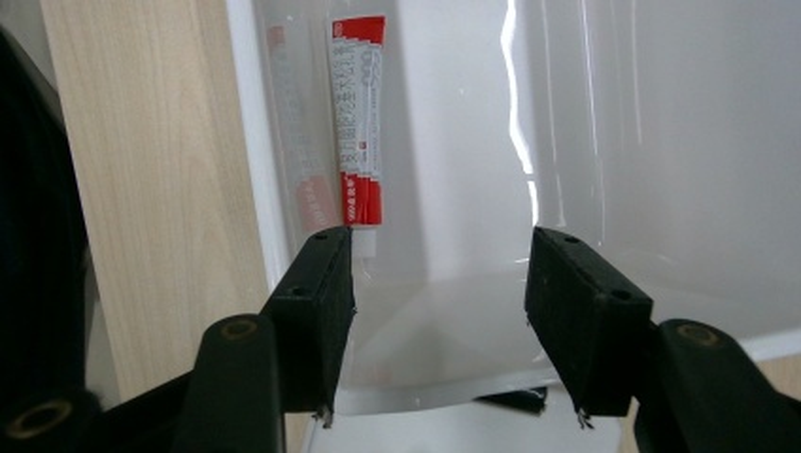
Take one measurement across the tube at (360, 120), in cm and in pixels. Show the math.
Actual size: about 2.5 cm
Endpoints: (335, 120), (381, 121)
Size in the image = sqrt((381 - 335)^2 + (121 - 120)^2) = 46 px
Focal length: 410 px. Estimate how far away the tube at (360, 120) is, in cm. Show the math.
Depth = focal length * actual size / size in the image = 410 * 2.5 / 46 = 22.3 cm
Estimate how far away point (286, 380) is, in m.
0.074
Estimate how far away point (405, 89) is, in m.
0.239
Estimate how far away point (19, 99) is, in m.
0.290
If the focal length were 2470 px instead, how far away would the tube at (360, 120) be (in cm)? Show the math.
Depth = focal length * actual size / size in the image = 2470 * 2.5 / 46 = 134.2 cm
